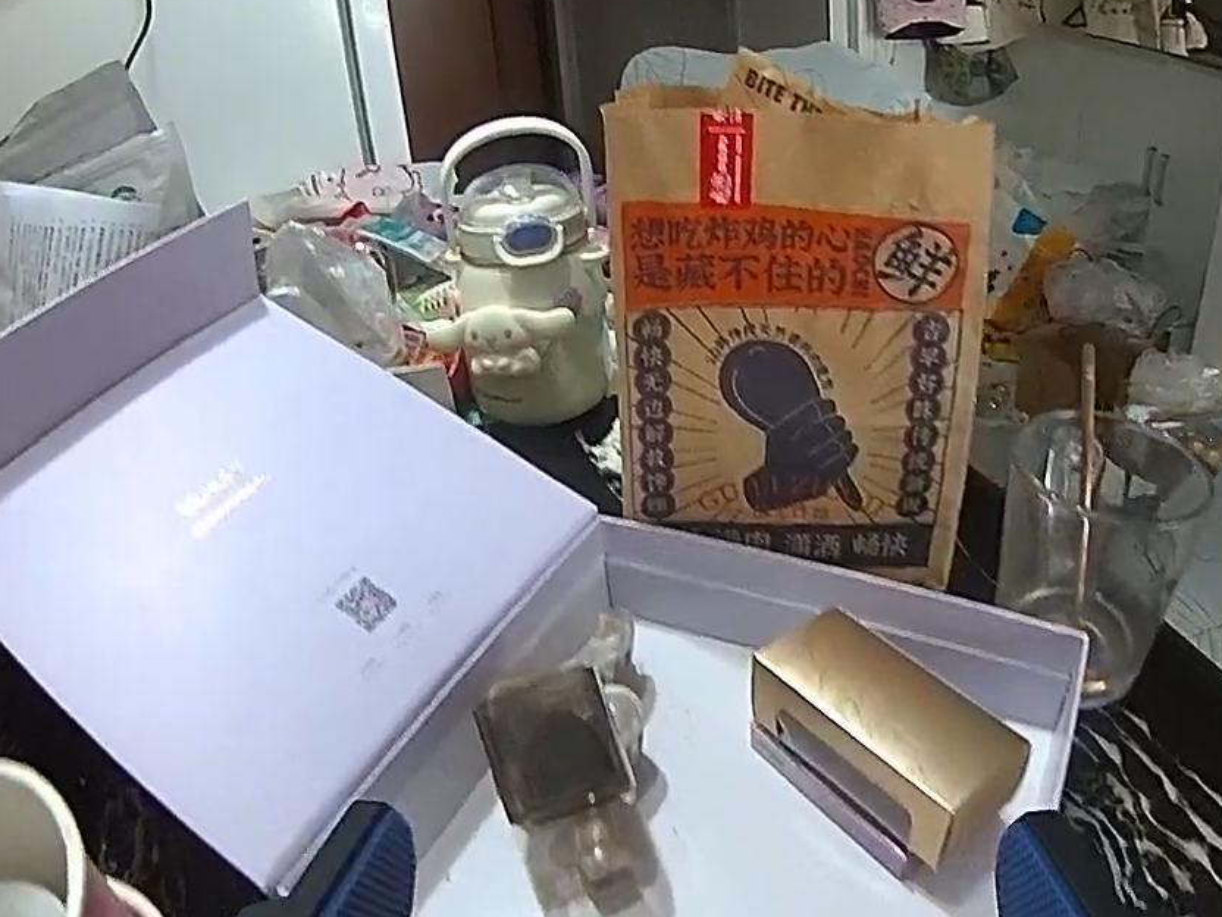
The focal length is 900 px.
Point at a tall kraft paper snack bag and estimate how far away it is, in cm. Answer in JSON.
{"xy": [793, 252], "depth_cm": 33.3}
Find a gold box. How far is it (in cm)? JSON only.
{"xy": [917, 761], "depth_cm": 29.2}
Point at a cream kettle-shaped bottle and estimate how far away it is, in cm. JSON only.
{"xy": [525, 252], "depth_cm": 50.0}
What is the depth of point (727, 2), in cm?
219.6
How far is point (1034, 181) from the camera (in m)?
1.897
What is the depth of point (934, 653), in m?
0.368
